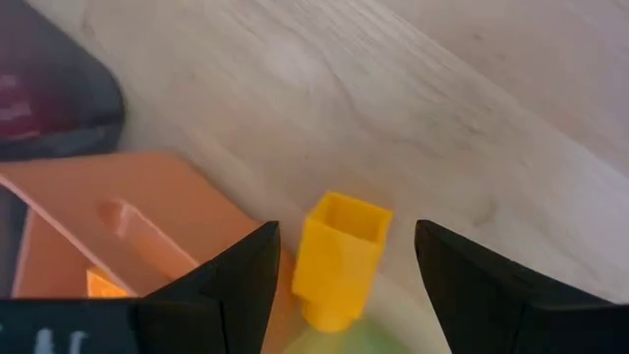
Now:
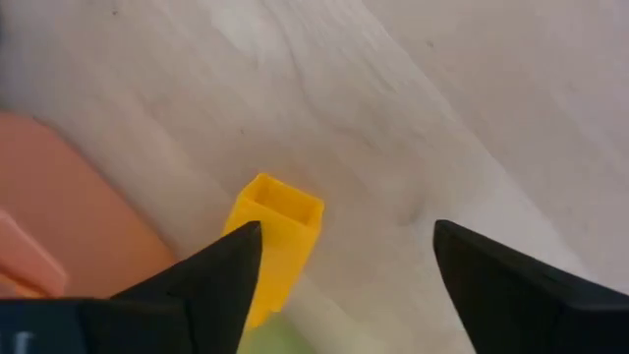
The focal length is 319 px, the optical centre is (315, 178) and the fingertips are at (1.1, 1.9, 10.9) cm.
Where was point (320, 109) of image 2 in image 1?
[374, 125]
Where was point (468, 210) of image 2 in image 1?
[550, 207]
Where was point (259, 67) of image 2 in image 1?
[310, 95]
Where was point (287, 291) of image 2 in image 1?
[363, 298]
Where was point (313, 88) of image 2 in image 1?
[363, 107]
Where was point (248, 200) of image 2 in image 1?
[315, 222]
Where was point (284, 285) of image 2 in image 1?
[359, 294]
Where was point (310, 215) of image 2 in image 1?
[377, 227]
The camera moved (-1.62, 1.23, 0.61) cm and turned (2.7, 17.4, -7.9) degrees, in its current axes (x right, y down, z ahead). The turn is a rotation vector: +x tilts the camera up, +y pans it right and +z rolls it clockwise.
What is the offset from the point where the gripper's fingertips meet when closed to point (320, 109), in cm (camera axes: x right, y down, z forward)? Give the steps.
Match in image 1: (374, 125)
Lens distortion: small
Without the rotation = (374, 125) rotated by (-2.7, -17.4, 7.9) degrees = (282, 143)
Disparity in x = 282 − 320 = -38 px
Pixels from centre = 282 − 315 = -33 px
Depth = (focal length × move right − pixels from centre × move ahead) / disparity = (319 × (-1.62) − (-33) × 0.61) / (-38) = (-516.78 − (-20.13)) / (-38) = -496.65 / (-38) = 13.1 cm
Right of the camera = (x − centre x) × depth / focal length = (320 − 315) × 13.1 / 319 = 0.2 cm
Down from the camera = (y − centre y) × depth / focal length = (109 − 178) × 13.1 / 319 = -2.8 cm
From the fingertips = (right, down, depth) − fingertips = (0.2, -2.8, 13.1) − (1.1, 1.9, 10.9) = (-0.9, -4.7, 2.2) cm
Is that point where the fingertips would close? no
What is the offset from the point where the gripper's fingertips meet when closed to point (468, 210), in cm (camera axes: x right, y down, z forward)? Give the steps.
Match in image 1: (550, 207)
Lens distortion: small
Without the rotation = (550, 207) rotated by (-2.7, -17.4, 7.9) degrees = (420, 238)
Disparity in x = 420 − 468 = -48 px
Pixels from centre = 420 − 315 = 105 px
Depth = (focal length × move right − pixels from centre × move ahead) / disparity = (319 × (-1.62) − 105 × 0.61) / (-48) = (-516.78 − 64.05) / (-48) = -580.83 / (-48) = 12.1 cm
Right of the camera = (x − centre x) × depth / focal length = (468 − 315) × 12.1 / 319 = 5.8 cm
Down from the camera = (y − centre y) × depth / focal length = (210 − 178) × 12.1 / 319 = 1.2 cm
From the fingertips = (right, down, depth) − fingertips = (5.8, 1.2, 12.1) − (1.1, 1.9, 10.9) = (4.7, -0.7, 1.2) cm
Is that point where the fingertips would close? maybe
